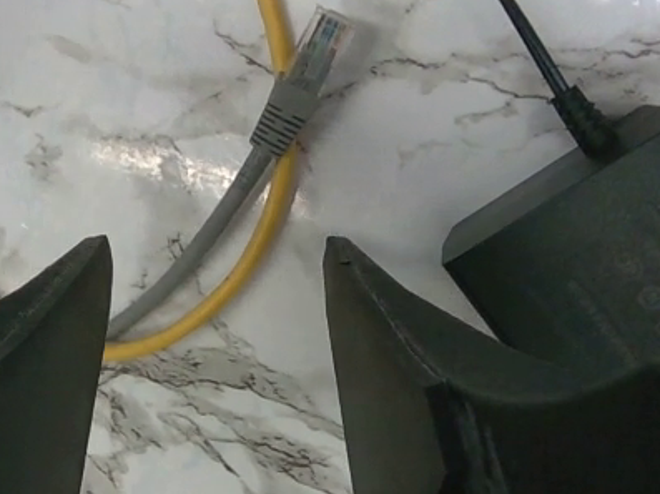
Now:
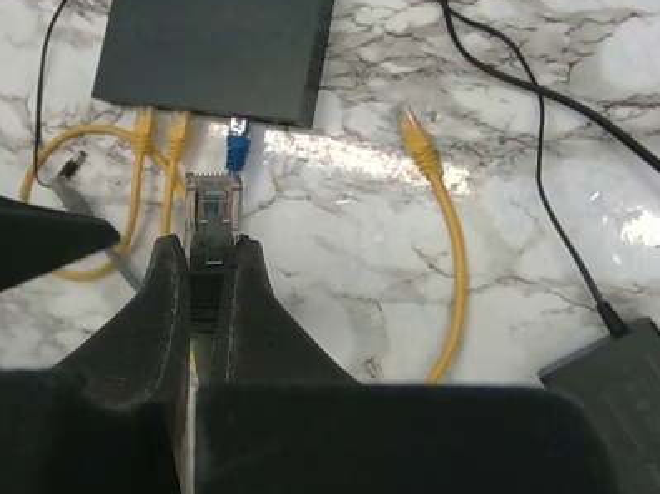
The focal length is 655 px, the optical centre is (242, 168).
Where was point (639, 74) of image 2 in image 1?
out of view
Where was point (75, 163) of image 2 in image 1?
out of view
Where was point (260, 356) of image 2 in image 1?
on the gripper
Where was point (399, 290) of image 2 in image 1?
[204, 113]
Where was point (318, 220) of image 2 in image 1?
[54, 8]
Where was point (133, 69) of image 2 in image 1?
out of view
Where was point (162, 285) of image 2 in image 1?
on the gripper
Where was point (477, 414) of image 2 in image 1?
on the gripper
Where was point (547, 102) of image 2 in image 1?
out of view
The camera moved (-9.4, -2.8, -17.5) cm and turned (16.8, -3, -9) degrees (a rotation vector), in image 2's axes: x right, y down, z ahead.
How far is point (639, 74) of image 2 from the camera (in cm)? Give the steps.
Same point in image 1: out of view, so can't triangulate
Estimated depth ≈ 34.1 cm
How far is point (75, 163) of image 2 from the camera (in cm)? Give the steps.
Same point in image 1: out of view, so can't triangulate
Estimated depth ≈ 48.6 cm
